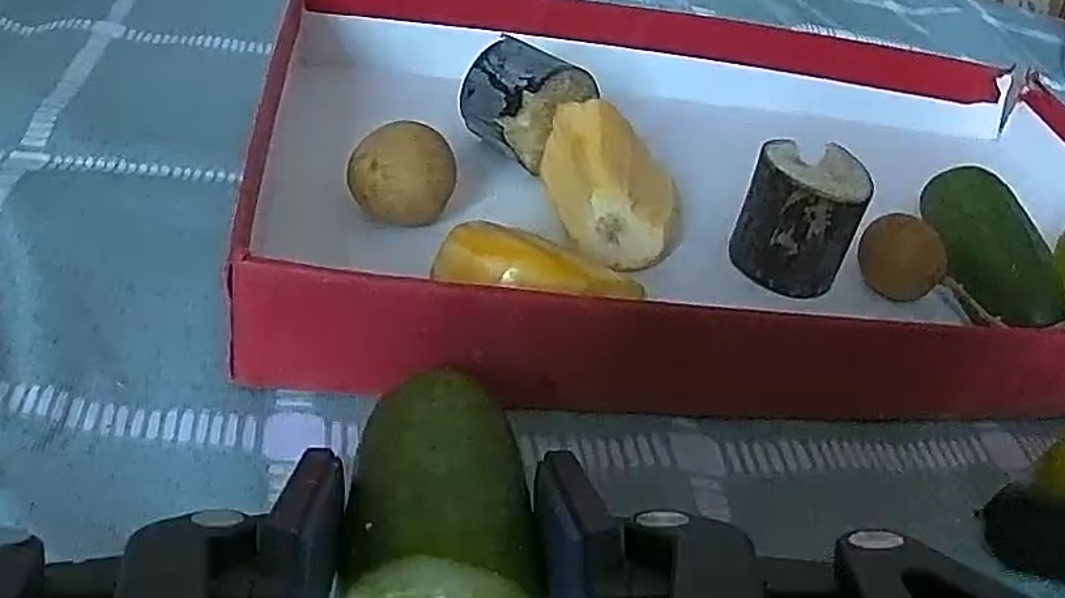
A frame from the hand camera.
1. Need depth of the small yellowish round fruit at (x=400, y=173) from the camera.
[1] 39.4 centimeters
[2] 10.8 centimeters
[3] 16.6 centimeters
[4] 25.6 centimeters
[4] 25.6 centimeters
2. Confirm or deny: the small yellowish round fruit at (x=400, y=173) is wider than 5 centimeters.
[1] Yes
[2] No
[2] No
